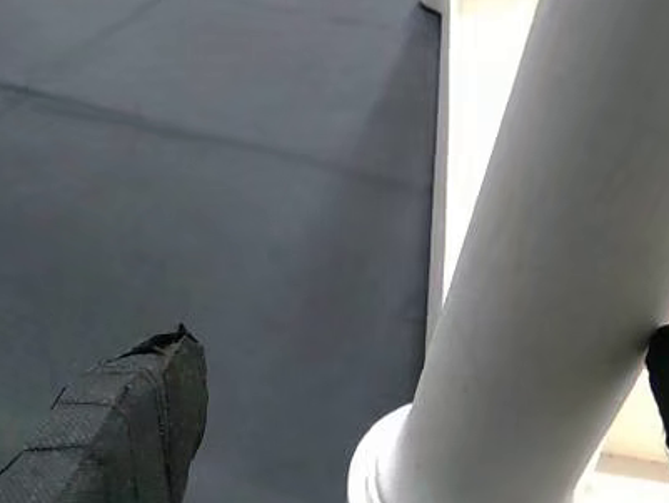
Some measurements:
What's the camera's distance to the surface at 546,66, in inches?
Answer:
3.6 in
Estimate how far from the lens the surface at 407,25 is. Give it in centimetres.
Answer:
49.9 cm
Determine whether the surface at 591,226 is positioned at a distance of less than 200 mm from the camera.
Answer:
yes
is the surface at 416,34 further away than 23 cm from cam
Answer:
yes
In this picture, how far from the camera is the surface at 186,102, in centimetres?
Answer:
36.5 cm
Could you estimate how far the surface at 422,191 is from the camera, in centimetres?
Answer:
32.3 cm
